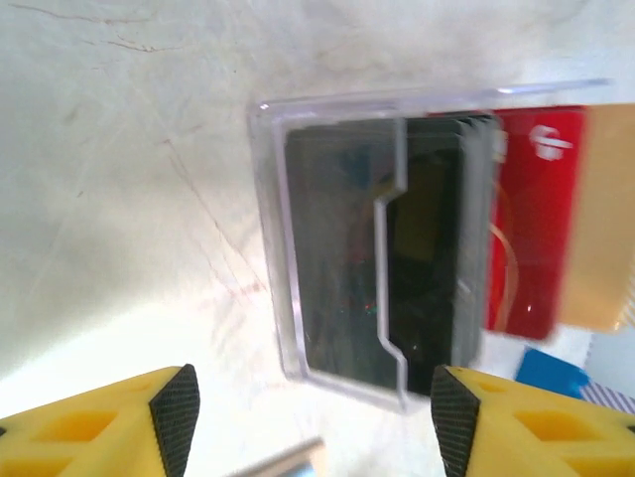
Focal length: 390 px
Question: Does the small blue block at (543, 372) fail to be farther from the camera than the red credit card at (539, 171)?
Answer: no

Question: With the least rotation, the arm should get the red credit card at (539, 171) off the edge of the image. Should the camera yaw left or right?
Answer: left

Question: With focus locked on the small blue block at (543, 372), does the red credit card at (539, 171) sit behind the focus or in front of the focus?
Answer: in front of the focus

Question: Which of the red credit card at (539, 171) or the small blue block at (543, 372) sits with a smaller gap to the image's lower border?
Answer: the small blue block

